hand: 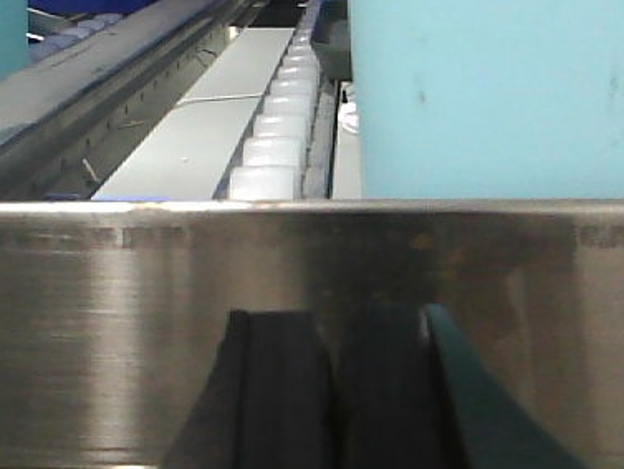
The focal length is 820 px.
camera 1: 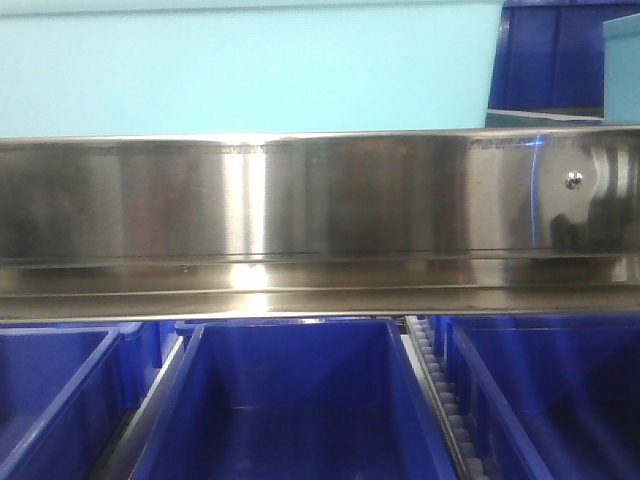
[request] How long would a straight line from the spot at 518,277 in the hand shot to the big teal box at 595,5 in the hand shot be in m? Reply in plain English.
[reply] It's about 0.075 m.
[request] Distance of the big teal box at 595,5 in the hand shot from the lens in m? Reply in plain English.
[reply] The camera is 0.212 m from the big teal box at 595,5 in the hand shot.
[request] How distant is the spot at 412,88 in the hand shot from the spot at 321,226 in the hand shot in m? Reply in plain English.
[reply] Just about 0.050 m.
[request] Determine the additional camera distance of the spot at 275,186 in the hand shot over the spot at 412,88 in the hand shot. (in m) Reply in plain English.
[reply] About 0.090 m.
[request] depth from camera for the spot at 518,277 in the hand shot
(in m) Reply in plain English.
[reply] That's 0.208 m.
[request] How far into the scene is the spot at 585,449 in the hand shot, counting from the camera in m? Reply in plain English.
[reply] Its depth is about 0.211 m.
